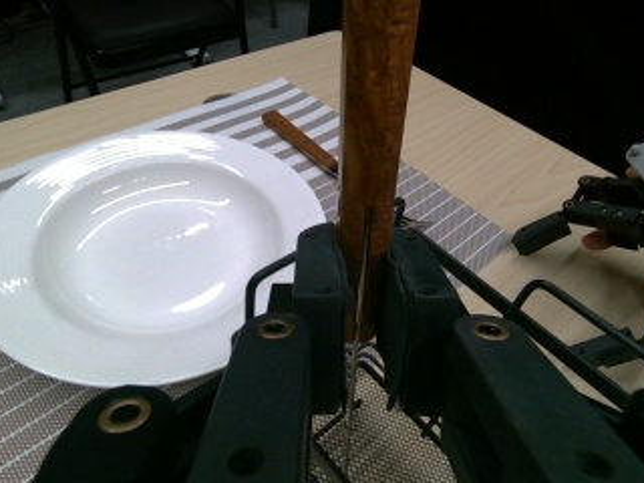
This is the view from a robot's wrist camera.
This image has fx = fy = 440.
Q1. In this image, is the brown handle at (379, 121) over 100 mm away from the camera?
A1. No.

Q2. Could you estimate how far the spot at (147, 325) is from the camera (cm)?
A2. 25.5 cm.

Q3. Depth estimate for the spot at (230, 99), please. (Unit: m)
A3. 0.443 m.

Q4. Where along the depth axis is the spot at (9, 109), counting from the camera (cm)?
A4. 141.2 cm.

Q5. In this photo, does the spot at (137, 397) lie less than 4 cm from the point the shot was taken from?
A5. No.

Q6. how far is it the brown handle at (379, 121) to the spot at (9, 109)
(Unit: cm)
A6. 173.7 cm.

